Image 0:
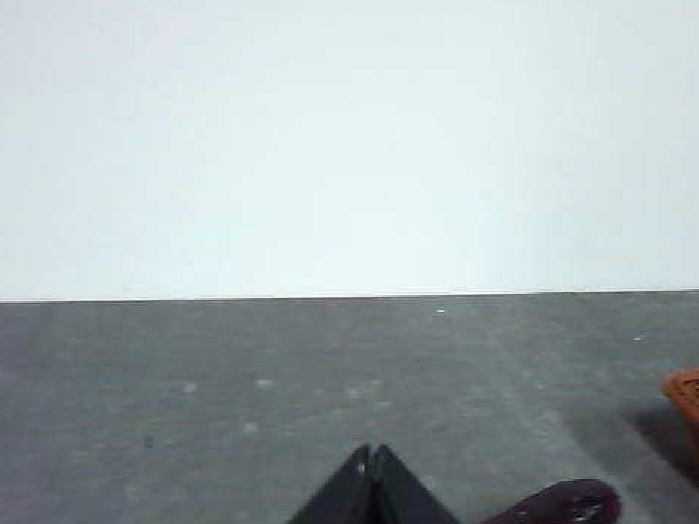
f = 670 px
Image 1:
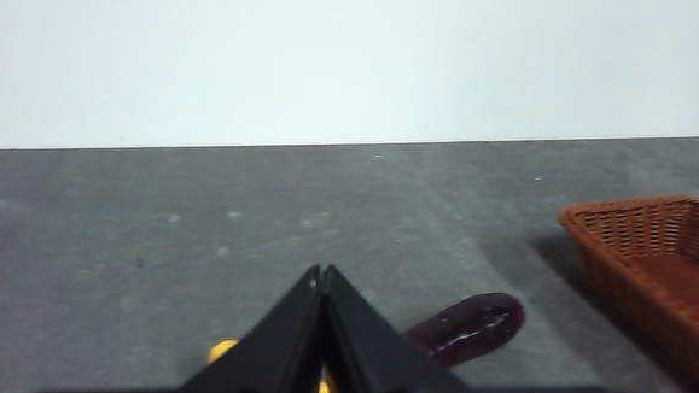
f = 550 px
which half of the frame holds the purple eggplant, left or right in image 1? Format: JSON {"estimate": "right"}
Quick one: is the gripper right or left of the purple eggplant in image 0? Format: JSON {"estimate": "left"}
